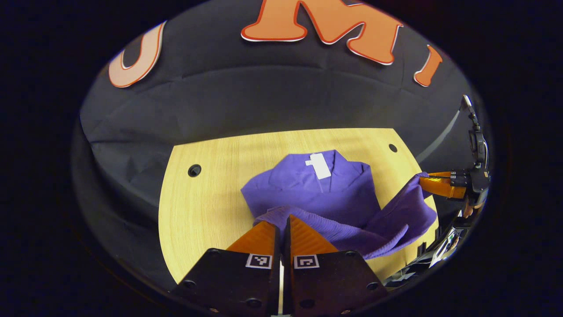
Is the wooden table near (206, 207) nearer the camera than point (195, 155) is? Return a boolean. True
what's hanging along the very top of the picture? big orange letters
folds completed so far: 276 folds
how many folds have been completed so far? 276 folds
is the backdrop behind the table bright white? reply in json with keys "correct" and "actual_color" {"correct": false, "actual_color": "black"}
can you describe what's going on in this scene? a crumpled purple piece of fabric is lying on a light wooden table, with black and orange gripper fingers reaching in from the bottom. another orange-tipped gripper on the right seems to be holding part of the fabric. there's a dark cloth backdrop behind it all.
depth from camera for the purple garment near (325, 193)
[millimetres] 381
